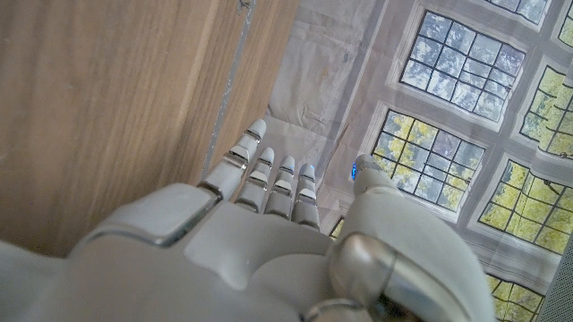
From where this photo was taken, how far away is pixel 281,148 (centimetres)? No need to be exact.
roughly 53 cm
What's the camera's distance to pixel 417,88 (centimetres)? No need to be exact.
roughly 50 cm
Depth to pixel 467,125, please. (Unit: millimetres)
roughly 507 mm
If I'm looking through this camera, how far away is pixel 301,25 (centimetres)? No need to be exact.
roughly 52 cm
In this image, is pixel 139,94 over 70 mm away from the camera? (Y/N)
Y
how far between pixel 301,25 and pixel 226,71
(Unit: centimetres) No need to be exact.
roughly 37 cm
